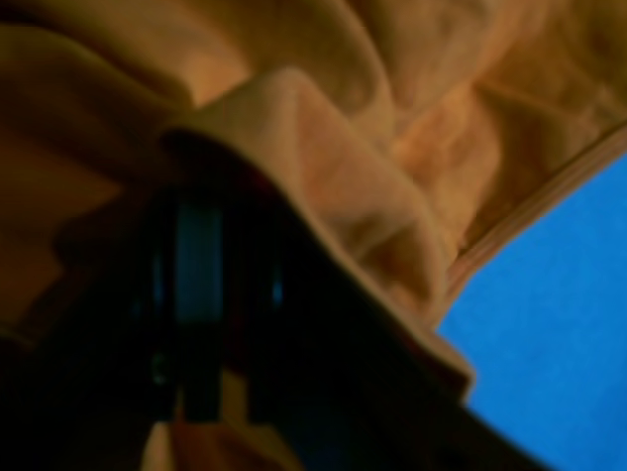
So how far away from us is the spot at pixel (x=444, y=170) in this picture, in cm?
17.7
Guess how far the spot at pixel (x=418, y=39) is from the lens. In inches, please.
6.2
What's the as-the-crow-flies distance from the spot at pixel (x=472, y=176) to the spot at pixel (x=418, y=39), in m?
0.049
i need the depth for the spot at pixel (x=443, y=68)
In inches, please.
6.4
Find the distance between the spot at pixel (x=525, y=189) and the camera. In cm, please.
18.8
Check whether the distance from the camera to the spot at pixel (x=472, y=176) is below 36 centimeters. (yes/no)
Yes
